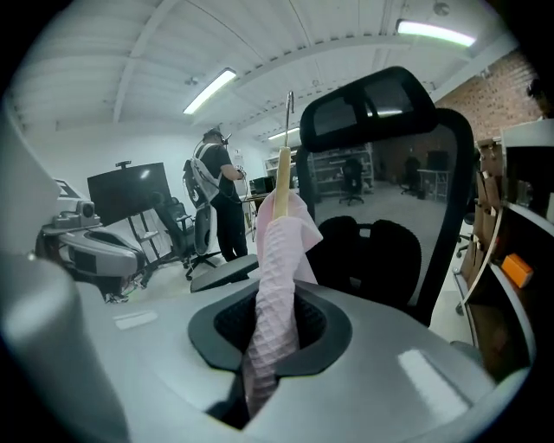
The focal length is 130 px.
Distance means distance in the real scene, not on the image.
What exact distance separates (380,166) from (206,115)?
11.281ft

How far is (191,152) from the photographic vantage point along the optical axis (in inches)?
100.95

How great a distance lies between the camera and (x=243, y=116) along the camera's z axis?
306.6 centimetres

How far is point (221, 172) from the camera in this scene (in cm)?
103.6

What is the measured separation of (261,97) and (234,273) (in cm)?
352.3

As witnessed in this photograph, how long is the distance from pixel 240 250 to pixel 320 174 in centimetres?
118.9

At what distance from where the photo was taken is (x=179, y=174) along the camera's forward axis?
2358 millimetres

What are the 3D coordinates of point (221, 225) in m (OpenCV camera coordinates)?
(-0.545, 0.076, 1.228)

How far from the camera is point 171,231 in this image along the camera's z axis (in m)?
1.242

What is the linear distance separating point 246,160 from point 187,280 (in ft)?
12.705

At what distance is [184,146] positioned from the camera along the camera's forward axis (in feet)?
7.846

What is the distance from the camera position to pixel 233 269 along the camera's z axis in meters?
0.383

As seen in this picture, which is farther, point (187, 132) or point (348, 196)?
point (187, 132)

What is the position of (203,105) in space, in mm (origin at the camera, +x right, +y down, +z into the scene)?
(-1511, -2344, 2001)

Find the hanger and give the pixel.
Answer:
(283, 182)

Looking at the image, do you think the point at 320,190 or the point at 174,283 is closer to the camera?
the point at 320,190

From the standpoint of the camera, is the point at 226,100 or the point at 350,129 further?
the point at 226,100

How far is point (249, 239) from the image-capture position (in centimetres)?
239.9
